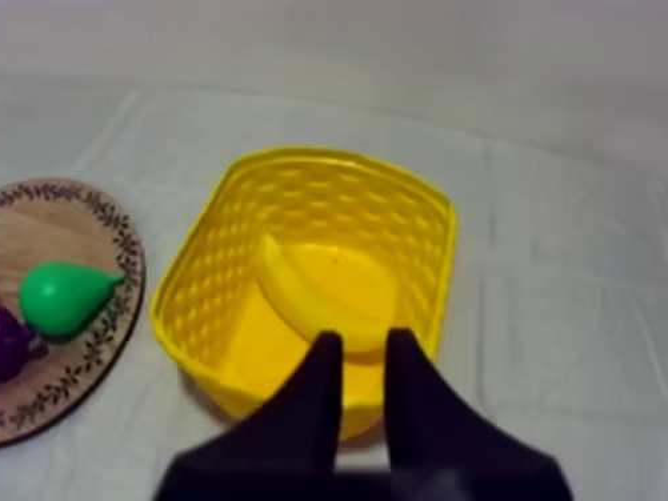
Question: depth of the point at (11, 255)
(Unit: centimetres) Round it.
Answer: Roughly 45 centimetres.

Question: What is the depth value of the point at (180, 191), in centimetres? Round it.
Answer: Roughly 52 centimetres.

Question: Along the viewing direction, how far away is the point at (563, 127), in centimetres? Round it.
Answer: Roughly 58 centimetres.

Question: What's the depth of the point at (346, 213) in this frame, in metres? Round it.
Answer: Roughly 0.45 metres.

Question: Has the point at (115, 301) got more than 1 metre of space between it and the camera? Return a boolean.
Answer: False

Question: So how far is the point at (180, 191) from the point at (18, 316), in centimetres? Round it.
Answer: Roughly 21 centimetres.

